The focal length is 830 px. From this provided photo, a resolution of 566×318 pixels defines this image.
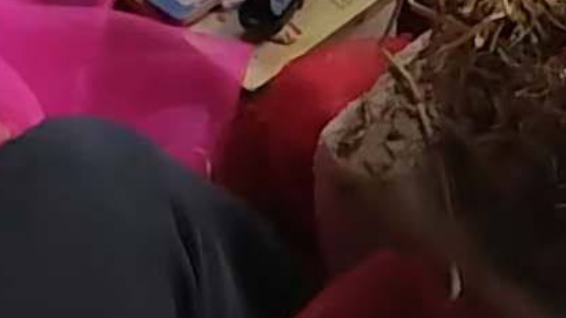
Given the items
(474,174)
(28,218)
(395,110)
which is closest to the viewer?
(28,218)

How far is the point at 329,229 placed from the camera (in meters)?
0.68

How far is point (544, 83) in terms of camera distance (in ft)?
1.65

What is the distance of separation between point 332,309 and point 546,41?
0.23 meters

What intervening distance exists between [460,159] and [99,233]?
275 millimetres

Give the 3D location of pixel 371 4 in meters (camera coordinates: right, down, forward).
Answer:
(0.097, -0.171, 0.912)

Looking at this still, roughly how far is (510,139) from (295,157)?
0.30 metres

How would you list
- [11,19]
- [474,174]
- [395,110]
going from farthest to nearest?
[11,19] → [395,110] → [474,174]

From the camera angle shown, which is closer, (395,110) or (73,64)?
(395,110)

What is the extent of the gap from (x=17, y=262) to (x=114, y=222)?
0.165 ft

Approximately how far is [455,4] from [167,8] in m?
0.47

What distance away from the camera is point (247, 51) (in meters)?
0.85

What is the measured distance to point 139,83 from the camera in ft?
2.80

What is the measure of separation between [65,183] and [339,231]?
0.31 meters

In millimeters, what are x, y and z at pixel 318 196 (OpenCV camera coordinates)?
(29, 29, 687)

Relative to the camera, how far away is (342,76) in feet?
2.57

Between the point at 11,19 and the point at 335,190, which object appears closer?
the point at 335,190

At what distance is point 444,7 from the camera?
548 mm

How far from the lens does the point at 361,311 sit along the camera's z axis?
58.4 cm

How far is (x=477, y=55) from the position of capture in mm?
523

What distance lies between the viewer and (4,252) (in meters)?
0.41

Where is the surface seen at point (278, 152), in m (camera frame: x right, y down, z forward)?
(-0.004, -0.007, 0.802)
